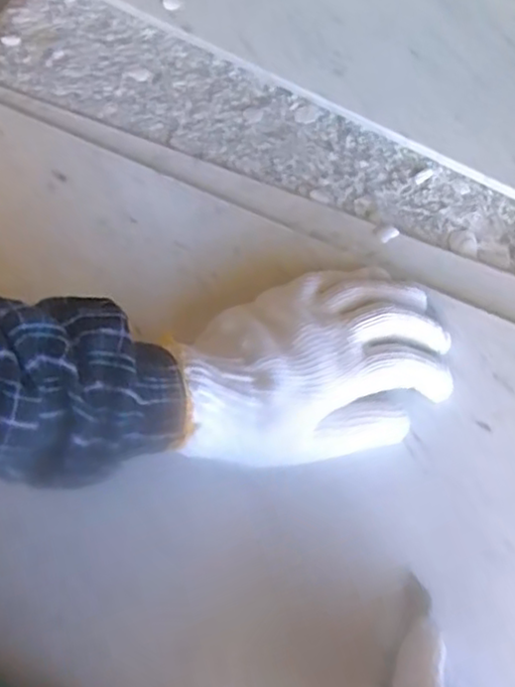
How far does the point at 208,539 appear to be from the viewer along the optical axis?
1.360 feet

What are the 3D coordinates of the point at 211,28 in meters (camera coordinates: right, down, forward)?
(-0.037, -0.255, 0.566)

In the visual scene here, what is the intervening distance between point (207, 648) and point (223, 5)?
46.7 centimetres

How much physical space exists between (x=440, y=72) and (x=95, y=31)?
28.0 centimetres

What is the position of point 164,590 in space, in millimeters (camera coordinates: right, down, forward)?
(-49, 133, 405)

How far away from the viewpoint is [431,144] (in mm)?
522

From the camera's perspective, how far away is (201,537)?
41.5cm

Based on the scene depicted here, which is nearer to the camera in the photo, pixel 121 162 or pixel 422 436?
pixel 422 436

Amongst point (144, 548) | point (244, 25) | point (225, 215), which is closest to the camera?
point (144, 548)

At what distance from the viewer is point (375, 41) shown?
0.556 metres

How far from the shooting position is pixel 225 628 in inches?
15.52

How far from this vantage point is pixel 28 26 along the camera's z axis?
57.9 cm

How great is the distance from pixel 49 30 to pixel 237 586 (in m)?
0.448

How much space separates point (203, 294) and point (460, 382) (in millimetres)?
172

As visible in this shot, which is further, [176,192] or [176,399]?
[176,192]

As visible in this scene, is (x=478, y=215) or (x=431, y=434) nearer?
(x=431, y=434)

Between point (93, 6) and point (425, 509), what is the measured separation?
0.472 meters

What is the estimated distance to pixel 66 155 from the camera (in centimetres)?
51.1

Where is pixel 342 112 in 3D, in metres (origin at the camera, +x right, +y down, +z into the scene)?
(0.066, -0.178, 0.535)

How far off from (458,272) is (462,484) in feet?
0.474

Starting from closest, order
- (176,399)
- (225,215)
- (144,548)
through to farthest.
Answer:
(176,399)
(144,548)
(225,215)

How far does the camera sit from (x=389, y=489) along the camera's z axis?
418 mm

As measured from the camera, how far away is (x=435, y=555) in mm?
402
